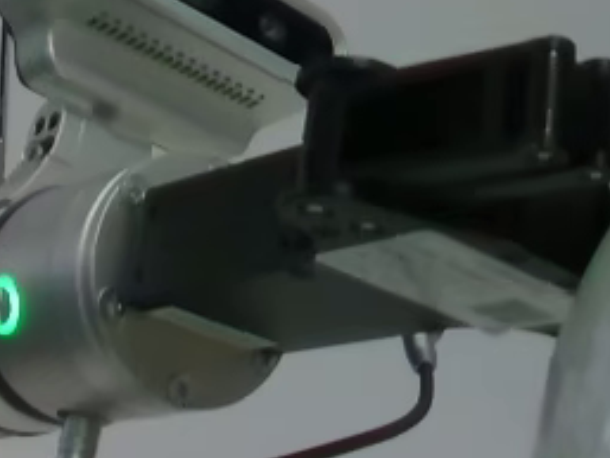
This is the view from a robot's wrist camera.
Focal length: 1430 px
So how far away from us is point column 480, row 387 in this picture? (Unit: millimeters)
870
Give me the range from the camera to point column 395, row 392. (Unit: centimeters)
85.4
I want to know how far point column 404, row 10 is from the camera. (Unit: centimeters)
83.4
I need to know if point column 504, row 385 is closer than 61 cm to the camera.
No.
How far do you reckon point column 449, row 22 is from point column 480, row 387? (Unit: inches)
8.7
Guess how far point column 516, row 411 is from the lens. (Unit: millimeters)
878
